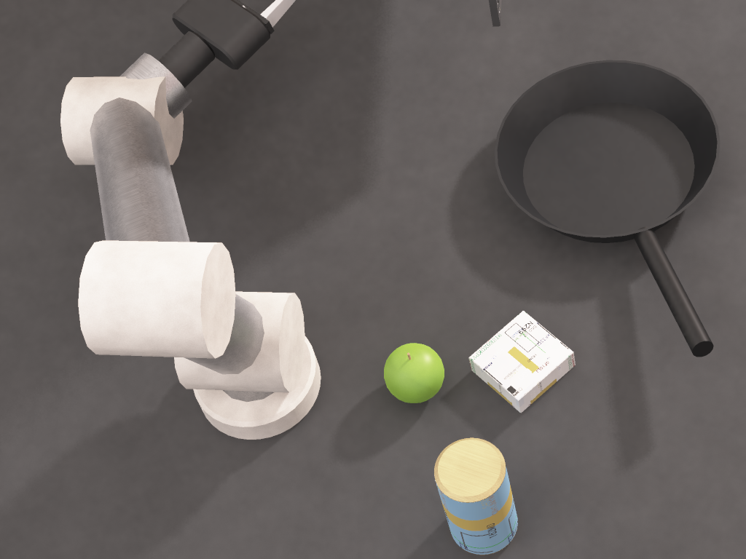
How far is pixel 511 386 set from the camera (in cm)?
171.2

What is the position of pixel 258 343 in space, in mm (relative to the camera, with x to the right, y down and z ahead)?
(-110, 62, 1653)

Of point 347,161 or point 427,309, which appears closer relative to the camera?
point 427,309

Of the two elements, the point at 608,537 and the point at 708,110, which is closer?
the point at 608,537

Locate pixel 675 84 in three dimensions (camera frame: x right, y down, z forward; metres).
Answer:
(0.331, -0.213, 1.873)

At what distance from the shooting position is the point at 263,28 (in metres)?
1.906

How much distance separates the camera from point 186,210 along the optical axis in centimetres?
194.0

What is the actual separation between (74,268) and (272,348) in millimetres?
361

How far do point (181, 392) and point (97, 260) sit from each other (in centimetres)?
38.3

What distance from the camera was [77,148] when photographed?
1.883 metres

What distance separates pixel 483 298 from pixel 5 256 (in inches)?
21.81

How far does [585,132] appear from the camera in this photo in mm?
1902

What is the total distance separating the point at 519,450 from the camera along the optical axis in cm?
170.2

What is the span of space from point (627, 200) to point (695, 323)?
0.221 meters

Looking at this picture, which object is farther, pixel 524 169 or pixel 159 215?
pixel 524 169

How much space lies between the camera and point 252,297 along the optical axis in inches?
66.73

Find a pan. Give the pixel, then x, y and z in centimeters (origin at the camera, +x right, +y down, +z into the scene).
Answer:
(613,162), at (26.3, -12.8, 187.3)

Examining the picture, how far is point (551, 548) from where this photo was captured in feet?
5.373
